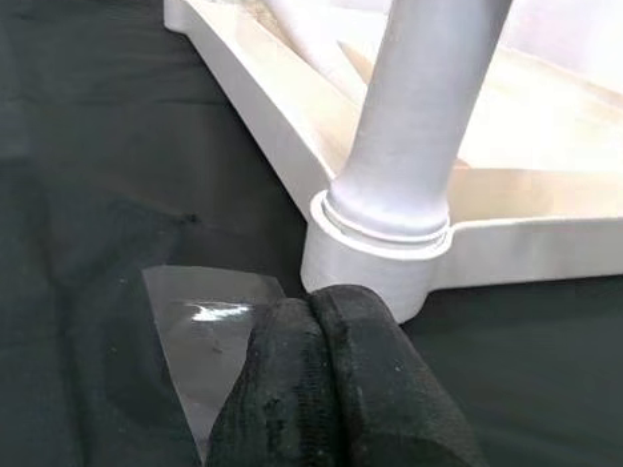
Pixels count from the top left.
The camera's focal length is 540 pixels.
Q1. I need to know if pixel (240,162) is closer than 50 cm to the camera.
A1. Yes

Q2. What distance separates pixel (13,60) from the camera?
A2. 37.3 cm

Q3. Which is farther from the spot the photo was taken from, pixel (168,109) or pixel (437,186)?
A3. Pixel (168,109)

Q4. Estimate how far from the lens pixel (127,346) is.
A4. 17.2 cm

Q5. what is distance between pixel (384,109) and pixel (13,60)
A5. 31.9 cm

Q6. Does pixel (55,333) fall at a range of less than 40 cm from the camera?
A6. Yes

